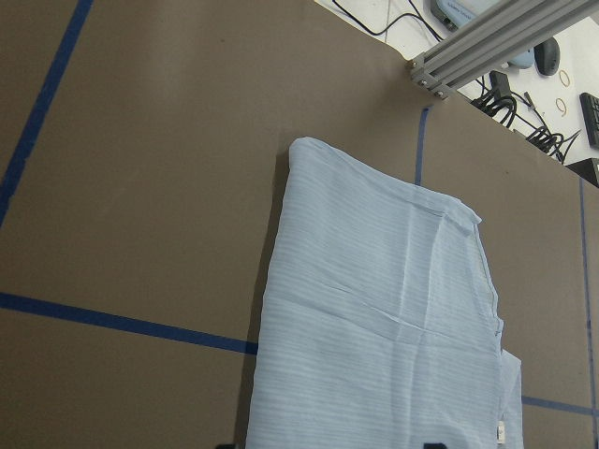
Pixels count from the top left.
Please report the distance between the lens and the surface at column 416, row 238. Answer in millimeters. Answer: I'd say 517 mm.
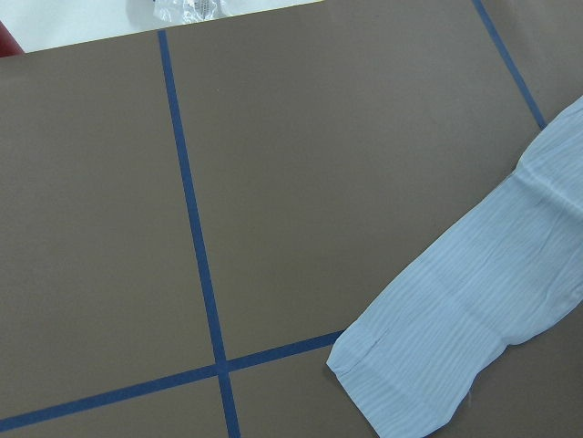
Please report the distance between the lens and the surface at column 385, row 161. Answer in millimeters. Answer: I'd say 456 mm.
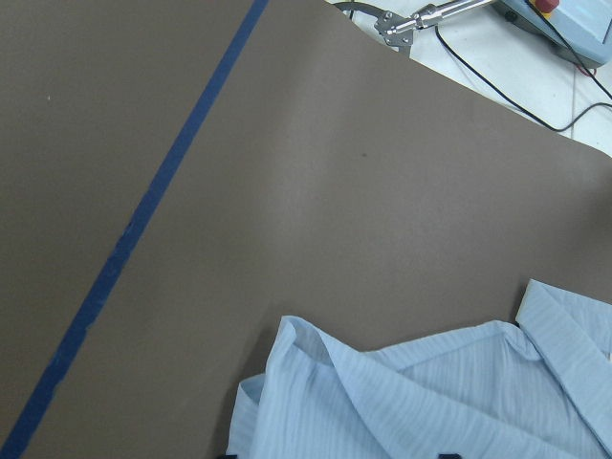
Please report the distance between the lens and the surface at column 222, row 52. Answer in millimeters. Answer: I'd say 340 mm.
